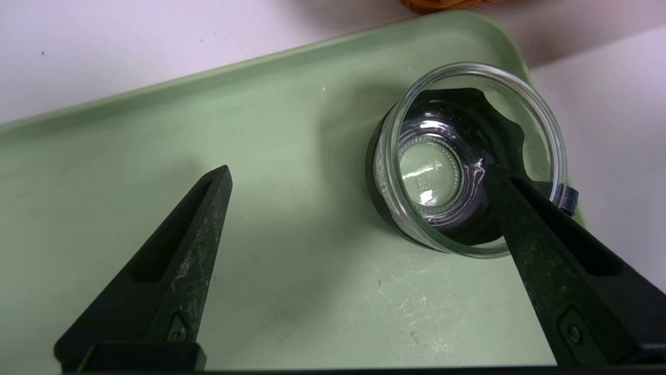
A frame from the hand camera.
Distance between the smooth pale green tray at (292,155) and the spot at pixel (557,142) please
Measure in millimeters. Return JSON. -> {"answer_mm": 116}
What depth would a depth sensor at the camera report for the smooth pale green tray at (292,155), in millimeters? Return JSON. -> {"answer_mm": 164}
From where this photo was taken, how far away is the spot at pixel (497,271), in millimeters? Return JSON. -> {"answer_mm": 176}
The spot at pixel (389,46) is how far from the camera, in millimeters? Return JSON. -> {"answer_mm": 179}
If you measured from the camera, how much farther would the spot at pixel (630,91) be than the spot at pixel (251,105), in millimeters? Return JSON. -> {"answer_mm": 44}
